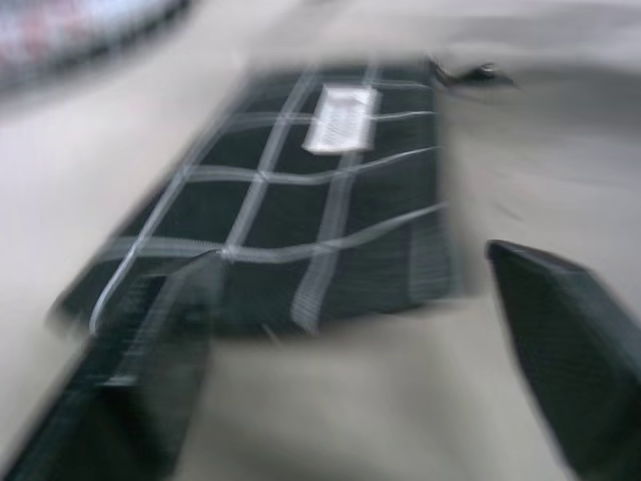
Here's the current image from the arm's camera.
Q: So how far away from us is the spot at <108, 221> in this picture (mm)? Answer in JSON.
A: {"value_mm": 180}
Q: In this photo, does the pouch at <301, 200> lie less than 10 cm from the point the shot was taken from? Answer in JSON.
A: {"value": false}
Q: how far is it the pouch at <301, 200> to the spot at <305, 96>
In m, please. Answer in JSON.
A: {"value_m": 0.103}
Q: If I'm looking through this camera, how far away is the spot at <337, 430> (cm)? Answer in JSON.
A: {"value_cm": 10.7}
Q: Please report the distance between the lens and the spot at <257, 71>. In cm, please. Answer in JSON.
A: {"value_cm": 28.6}
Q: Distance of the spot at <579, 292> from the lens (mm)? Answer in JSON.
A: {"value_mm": 68}
